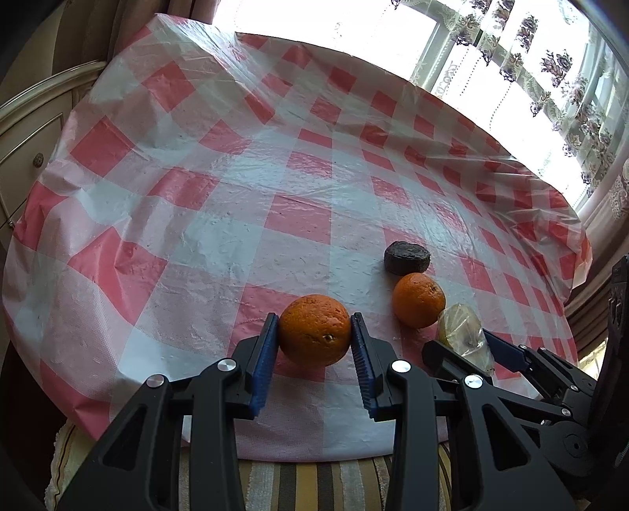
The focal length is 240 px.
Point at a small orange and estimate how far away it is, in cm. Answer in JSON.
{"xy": [315, 329], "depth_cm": 10.5}
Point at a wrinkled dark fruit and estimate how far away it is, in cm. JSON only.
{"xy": [405, 258], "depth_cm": 18.3}
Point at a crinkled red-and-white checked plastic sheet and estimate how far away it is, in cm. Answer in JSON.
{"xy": [223, 178], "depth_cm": 22.0}
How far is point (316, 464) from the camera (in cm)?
9.3
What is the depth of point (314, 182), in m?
0.26
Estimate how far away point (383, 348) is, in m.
0.09
